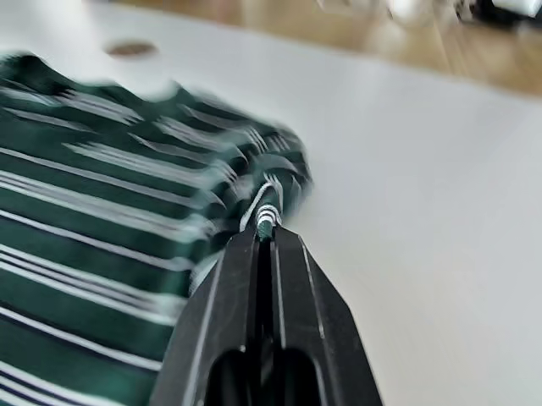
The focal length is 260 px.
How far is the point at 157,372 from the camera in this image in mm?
89

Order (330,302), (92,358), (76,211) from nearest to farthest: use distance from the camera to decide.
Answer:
(330,302) → (92,358) → (76,211)

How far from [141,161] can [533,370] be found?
21.9cm

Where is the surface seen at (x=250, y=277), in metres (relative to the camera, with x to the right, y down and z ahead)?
(-0.005, 0.015, 0.067)

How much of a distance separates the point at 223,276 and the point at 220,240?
49 mm

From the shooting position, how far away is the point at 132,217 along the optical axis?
0.129m

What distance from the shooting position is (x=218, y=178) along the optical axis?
0.141m

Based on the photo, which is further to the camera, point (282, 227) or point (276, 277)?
point (282, 227)

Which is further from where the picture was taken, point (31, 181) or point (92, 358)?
point (31, 181)

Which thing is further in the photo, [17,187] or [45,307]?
[17,187]

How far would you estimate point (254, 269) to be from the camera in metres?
0.070

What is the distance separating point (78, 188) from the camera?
0.138 meters

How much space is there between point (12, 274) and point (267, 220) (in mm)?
108

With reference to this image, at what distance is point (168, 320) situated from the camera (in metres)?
0.099

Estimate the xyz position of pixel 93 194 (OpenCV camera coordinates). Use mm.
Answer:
(-94, -13, 137)

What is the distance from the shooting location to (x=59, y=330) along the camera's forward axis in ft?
0.310

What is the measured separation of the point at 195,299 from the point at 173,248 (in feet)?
0.188

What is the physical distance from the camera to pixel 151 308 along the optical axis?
10.2 centimetres

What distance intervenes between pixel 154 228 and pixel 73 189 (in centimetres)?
5.5

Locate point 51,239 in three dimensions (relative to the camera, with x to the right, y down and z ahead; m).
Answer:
(-0.100, 0.010, 0.117)

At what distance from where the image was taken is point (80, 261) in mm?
112

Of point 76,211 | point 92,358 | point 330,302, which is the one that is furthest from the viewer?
point 76,211

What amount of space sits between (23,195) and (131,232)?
0.211 ft
